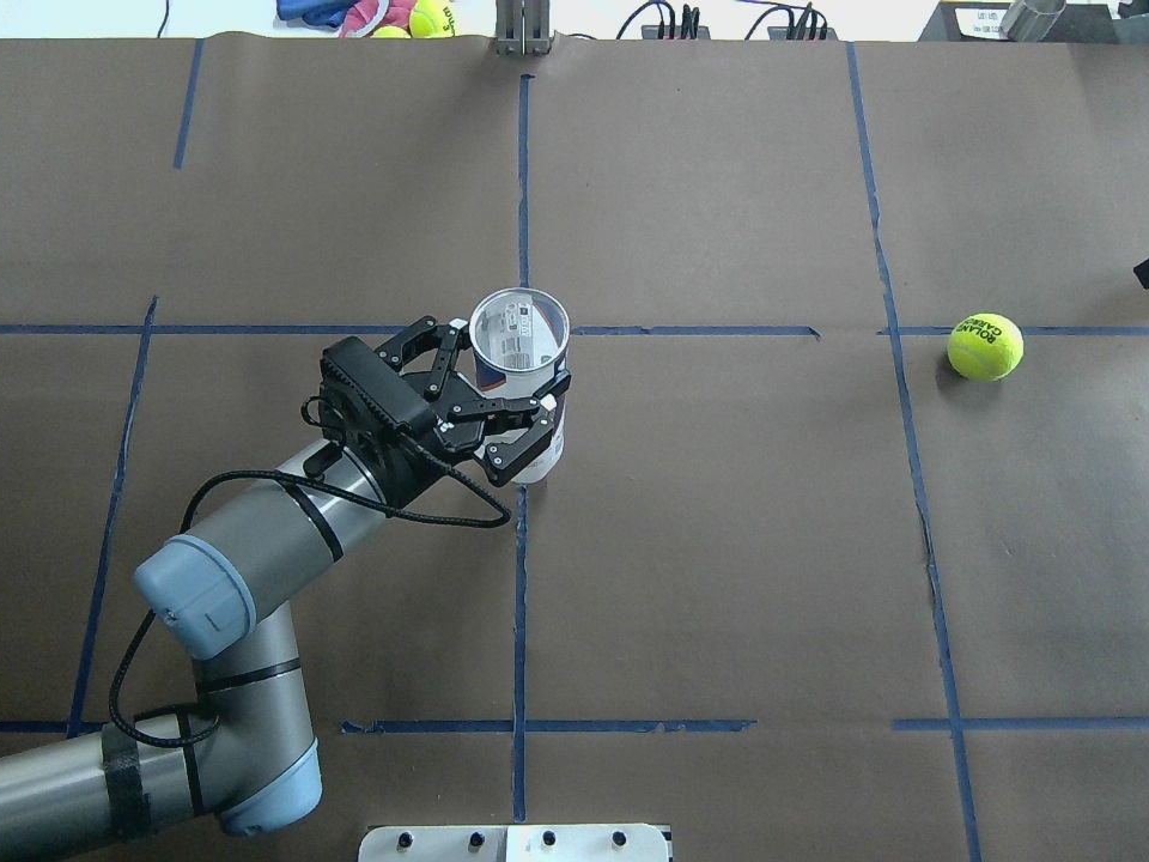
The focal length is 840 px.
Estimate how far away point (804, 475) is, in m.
0.84
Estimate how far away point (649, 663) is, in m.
0.78
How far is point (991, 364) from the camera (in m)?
0.84
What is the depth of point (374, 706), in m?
0.76
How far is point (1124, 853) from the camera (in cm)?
72.8
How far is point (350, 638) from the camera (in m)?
0.78
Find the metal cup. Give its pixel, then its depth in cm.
(1026, 20), 107.9 cm
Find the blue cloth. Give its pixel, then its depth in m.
(318, 14), 1.177 m
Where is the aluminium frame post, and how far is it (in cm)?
(521, 25), 99.1 cm
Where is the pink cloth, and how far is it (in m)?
(399, 12), 1.154 m
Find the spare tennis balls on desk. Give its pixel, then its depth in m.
(429, 18), 1.110 m
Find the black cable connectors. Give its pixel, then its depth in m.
(807, 24), 1.119 m
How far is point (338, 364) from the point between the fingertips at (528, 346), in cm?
18.5
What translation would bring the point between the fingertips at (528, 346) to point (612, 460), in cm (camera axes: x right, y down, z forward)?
8.2, 9.7, 18.1
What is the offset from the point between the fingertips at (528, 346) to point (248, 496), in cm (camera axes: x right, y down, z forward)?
-17.9, 10.9, -12.7
